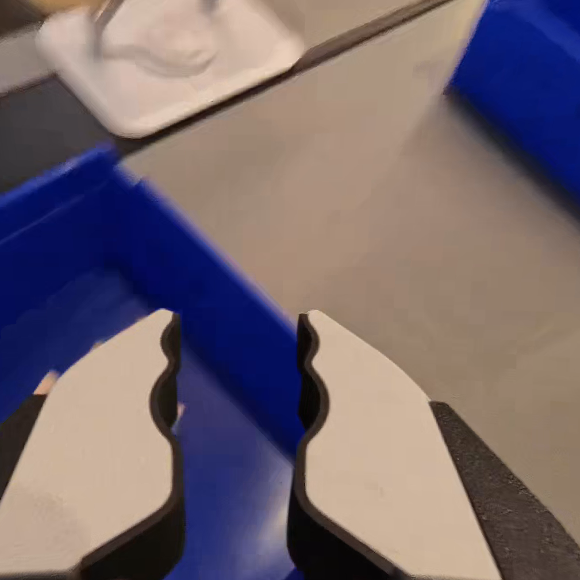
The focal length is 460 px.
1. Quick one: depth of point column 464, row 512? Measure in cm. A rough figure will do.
7 centimeters
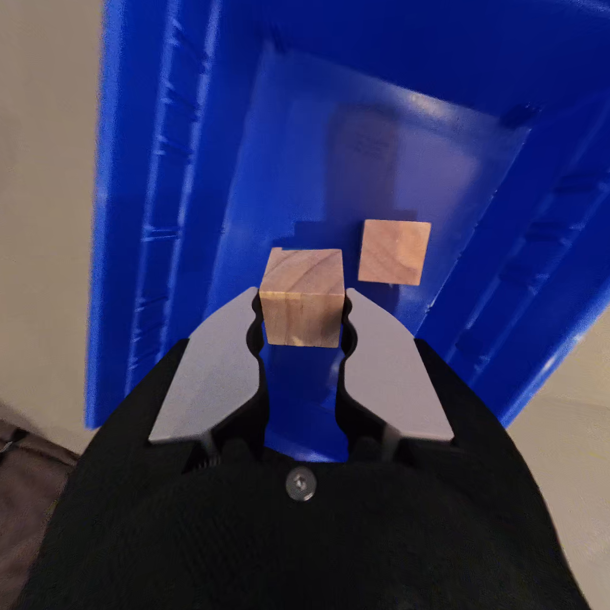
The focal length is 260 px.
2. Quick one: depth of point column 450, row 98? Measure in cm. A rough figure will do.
16 centimeters
